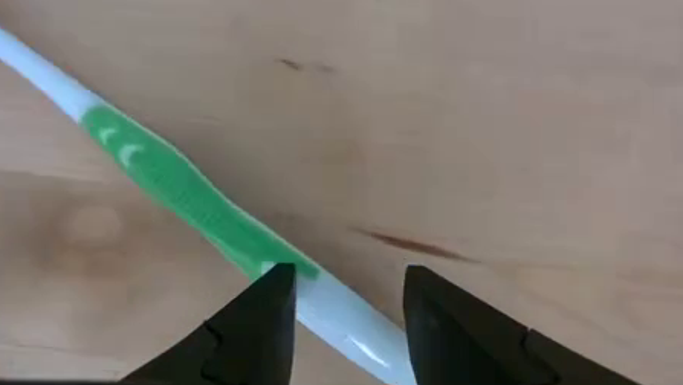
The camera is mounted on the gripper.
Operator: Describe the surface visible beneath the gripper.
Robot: It is a light brown wooden surface with visible grain and a few darker marks.
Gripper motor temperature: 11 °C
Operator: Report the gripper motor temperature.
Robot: The gripper motor temperature is 11 °C.
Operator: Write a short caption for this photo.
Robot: Gripper over a green-and-white toothbrush handle
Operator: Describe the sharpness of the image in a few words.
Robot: Somewhat soft and blurry
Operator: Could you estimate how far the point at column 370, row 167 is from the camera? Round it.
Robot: 0.11 meters
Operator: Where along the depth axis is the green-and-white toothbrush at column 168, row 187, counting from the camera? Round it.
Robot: 0.11 meters
